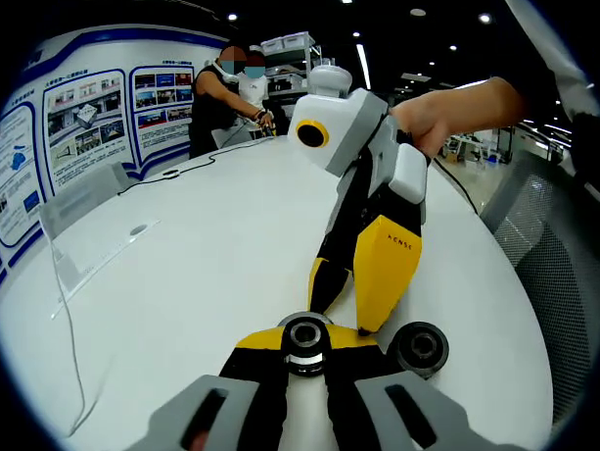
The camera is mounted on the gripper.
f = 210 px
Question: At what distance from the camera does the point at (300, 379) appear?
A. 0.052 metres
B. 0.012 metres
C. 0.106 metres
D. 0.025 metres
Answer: C.

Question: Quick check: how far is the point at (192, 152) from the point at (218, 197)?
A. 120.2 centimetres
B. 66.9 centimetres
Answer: A.

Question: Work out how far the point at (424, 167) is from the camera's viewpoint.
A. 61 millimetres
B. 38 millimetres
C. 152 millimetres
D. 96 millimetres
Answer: D.

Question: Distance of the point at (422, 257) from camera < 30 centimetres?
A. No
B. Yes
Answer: B.

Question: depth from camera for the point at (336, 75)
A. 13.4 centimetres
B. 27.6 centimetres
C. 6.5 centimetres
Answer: A.

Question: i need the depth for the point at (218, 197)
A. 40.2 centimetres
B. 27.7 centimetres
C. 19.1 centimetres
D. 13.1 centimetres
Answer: A.

